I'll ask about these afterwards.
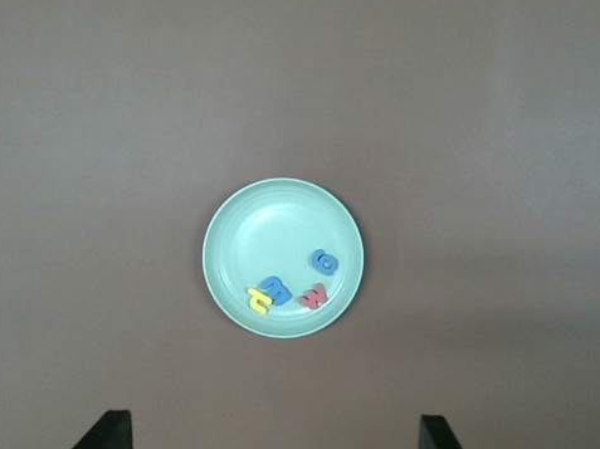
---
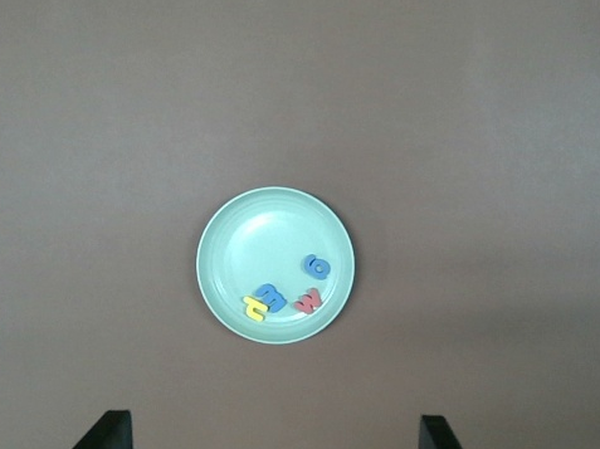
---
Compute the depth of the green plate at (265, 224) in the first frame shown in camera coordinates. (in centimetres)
about 62.1 cm
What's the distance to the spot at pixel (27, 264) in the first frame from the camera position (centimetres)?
about 63.4 cm
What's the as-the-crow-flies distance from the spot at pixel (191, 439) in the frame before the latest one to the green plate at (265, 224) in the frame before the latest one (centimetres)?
about 31.0 cm
